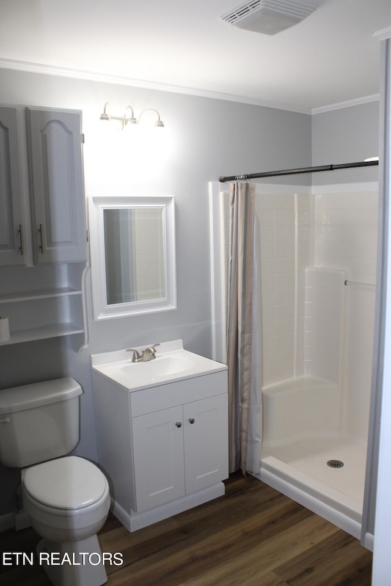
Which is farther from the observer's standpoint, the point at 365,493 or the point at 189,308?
the point at 189,308

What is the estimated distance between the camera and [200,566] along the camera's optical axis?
2.34 metres

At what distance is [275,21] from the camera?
6.37ft

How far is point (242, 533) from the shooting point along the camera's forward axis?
2586 mm

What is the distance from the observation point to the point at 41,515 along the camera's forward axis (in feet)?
6.92

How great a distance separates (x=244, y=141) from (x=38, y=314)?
1.86 metres

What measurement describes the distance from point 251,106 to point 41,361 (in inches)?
87.7

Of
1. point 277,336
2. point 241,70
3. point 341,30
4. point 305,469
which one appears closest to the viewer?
point 341,30

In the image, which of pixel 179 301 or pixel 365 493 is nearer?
pixel 365 493

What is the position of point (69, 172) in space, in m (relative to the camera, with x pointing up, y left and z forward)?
(0.60, 0.63, 2.38)

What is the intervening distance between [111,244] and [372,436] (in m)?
1.75

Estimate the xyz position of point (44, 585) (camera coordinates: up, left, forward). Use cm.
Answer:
(-136, 71, 224)

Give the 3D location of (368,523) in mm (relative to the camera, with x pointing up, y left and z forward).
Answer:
(-1144, -856, 2385)

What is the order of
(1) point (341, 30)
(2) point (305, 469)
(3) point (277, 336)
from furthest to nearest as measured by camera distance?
(3) point (277, 336)
(2) point (305, 469)
(1) point (341, 30)

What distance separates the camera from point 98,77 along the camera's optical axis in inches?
106

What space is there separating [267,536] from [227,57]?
2508mm

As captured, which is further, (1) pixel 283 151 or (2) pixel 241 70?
(1) pixel 283 151

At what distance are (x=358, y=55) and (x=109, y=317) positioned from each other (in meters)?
1.96

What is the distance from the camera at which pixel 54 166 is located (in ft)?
7.68

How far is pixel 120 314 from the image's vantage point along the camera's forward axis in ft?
9.58

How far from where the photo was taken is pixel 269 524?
265 cm

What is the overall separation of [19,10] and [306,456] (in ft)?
9.95

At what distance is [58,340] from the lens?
2.71 metres
